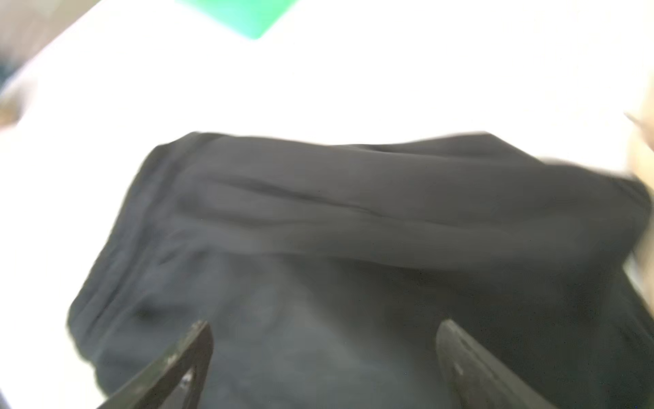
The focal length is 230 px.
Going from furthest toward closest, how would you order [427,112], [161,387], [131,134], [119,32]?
[119,32], [131,134], [427,112], [161,387]

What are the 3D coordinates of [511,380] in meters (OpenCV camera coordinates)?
(0.052, 0.047, 0.064)

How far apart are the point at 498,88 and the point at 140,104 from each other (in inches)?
18.27

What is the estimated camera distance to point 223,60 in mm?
328

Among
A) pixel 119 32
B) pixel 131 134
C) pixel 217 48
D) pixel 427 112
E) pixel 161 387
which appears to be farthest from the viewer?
pixel 119 32

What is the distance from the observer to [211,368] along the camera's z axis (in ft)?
0.58

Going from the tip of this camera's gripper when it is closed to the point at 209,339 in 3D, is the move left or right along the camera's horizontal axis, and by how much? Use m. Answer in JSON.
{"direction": "left", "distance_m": 0.047}

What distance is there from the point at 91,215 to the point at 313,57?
1.085 feet

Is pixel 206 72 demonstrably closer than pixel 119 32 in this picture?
Yes

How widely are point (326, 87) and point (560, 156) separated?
268mm

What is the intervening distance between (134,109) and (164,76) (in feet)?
0.20

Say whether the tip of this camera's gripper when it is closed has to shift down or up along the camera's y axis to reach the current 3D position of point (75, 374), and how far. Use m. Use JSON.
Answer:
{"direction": "down", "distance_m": 0.102}

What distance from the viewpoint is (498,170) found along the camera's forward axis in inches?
8.84

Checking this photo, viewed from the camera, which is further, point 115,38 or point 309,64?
point 115,38

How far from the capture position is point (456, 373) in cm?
8.2

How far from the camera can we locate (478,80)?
279mm

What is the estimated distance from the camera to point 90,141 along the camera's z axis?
305mm

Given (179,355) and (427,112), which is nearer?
(179,355)

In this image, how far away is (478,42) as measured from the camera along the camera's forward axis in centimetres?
29.7

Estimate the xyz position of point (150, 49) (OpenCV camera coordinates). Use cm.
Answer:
(-26.9, -21.7, 35.1)

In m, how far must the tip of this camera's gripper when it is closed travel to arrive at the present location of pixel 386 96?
0.27

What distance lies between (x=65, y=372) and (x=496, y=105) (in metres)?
0.52

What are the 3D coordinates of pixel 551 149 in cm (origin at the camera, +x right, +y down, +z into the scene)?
(24.0, -5.1, 24.3)

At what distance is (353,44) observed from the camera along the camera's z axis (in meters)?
0.32

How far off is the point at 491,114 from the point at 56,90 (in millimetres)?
602

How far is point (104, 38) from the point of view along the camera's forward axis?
14.57 inches

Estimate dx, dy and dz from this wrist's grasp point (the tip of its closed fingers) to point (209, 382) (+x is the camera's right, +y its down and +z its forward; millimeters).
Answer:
(-88, 80, 82)
